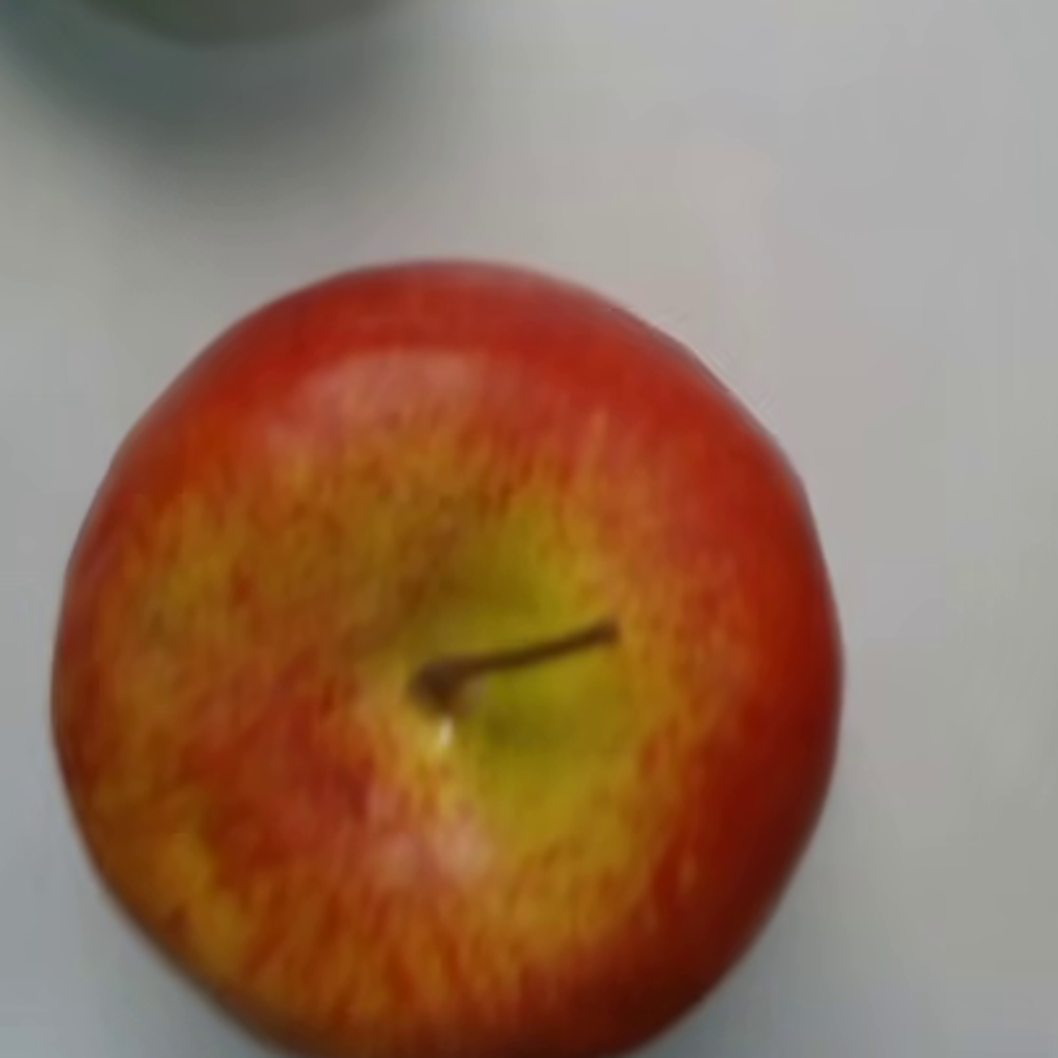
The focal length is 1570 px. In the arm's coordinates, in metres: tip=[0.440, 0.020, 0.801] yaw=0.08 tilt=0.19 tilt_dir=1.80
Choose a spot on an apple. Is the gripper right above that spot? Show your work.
Apple: at (445, 659)
Going straight down, the gripper lands at: (496, 756)
Gap right in the picture ≈ -0.004 m
Gap up in the picture ≈ 0.007 m
Picture right, in the arm's axes = (cos(yaw), sin(yaw)) = (cos(0.08), sin(0.08)) = (0.997, 0.080)
Picture up, in the arm's axes = (-sin(yaw), cos(yaw)) = (-0.080, 0.997)
Move = gap right × picture right + gap up × picture up = -0.004 × (0.997, 0.080) + 0.007 × (-0.080, 0.997) = (-0.005, 0.007) m
Target = tip + move = (0.440, 0.020) + (-0.005, 0.007) = (0.435, 0.027) m
Length of the move = √((-0.005)² + 0.007²) = 0.009 m
Lined up (within 0.02 m)? 0.009 < 0.02, so yes
